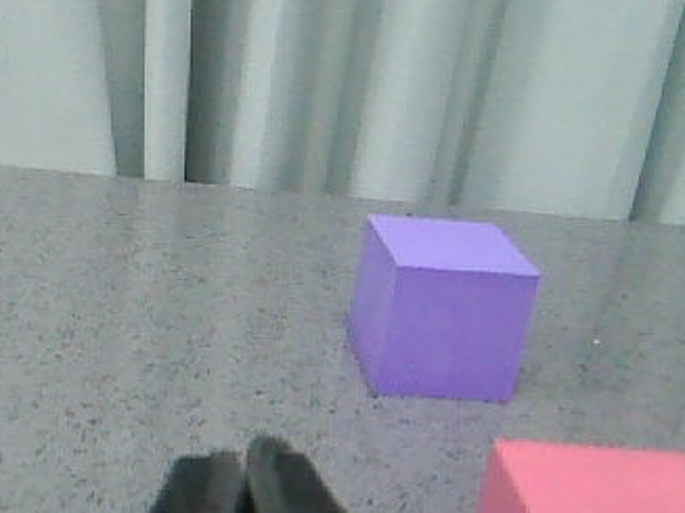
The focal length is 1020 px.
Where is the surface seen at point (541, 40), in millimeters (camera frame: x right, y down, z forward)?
(128, -140, 690)

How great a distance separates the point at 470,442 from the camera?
414mm

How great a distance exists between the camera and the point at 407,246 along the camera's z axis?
0.440m

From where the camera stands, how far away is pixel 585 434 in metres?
0.436

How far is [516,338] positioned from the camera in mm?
438

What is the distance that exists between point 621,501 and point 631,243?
1.362 feet

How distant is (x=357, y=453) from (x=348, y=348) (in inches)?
3.49

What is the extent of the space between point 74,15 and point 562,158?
33.5 cm

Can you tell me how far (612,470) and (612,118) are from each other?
1.461 ft

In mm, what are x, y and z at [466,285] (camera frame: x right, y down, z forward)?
(50, 12, 424)

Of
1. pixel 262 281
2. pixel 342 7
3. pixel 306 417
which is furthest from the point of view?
pixel 342 7

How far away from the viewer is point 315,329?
48.8 cm

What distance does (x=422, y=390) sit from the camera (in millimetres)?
440

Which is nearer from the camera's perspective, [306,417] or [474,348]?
[306,417]

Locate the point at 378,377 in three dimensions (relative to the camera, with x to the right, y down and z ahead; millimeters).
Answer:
(15, 51, 435)

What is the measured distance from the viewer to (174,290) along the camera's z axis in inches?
19.94

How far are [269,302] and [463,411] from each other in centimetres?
12.2

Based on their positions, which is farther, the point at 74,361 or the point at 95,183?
the point at 95,183

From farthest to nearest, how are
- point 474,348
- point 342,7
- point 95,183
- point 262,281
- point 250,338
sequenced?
1. point 342,7
2. point 95,183
3. point 262,281
4. point 250,338
5. point 474,348

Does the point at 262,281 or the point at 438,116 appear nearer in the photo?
the point at 262,281

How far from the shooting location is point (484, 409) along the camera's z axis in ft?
1.448

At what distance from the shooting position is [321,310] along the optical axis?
509 mm

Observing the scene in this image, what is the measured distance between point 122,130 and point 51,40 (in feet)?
0.246
